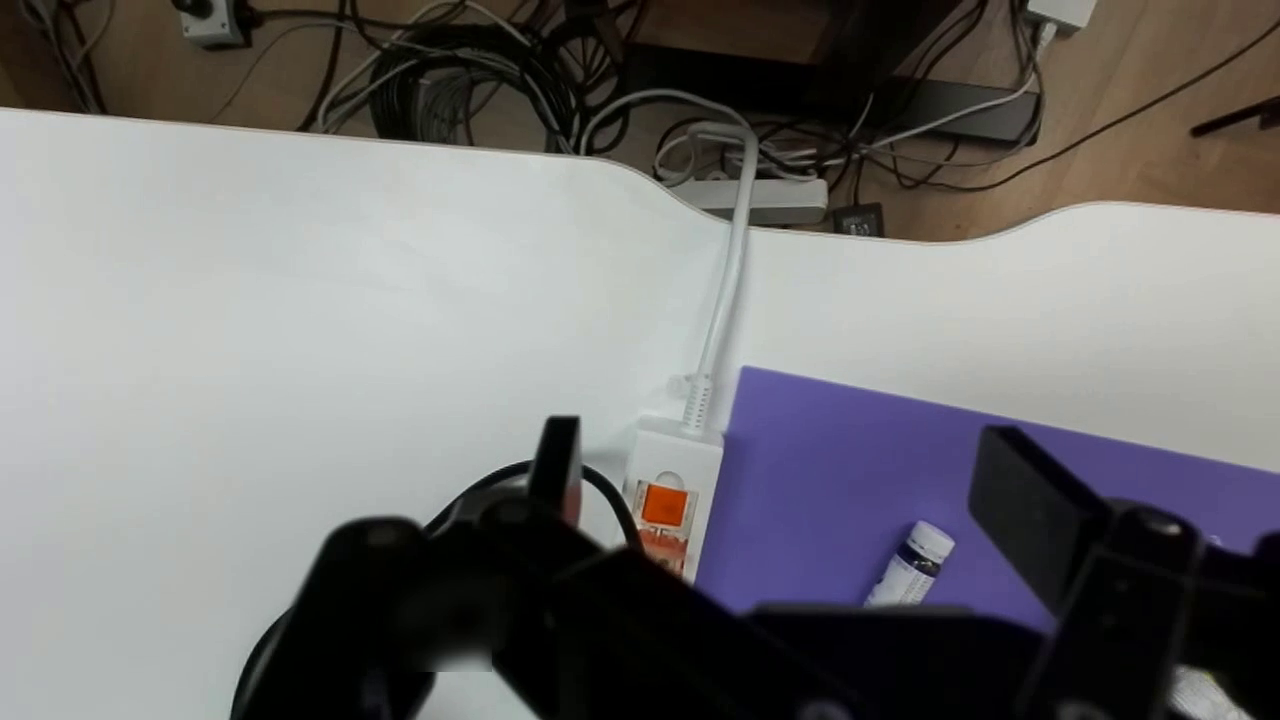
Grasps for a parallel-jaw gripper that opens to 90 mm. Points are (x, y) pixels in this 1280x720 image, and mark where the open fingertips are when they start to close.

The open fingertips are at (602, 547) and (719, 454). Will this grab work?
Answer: No

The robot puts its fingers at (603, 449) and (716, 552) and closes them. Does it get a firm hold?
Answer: Yes

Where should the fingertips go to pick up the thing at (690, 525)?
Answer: [[603, 447], [743, 477]]

